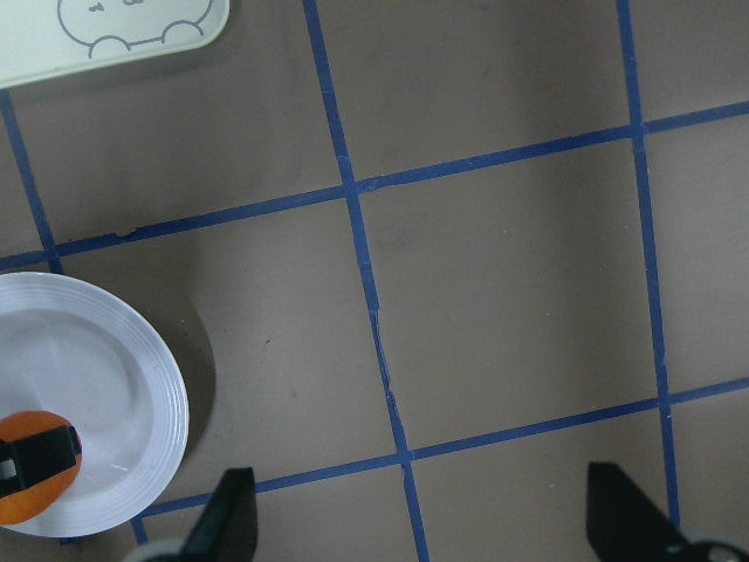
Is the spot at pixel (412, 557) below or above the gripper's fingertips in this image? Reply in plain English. In the image, the spot at pixel (412, 557) is below the gripper's fingertips.
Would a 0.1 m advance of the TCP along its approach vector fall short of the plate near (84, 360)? Yes
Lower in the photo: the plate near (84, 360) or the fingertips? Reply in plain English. In the photo, the fingertips appear lower than the plate near (84, 360).
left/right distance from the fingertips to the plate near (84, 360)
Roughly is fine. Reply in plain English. To be in line with the plate near (84, 360), the fingertips should slide 10 in to the left.
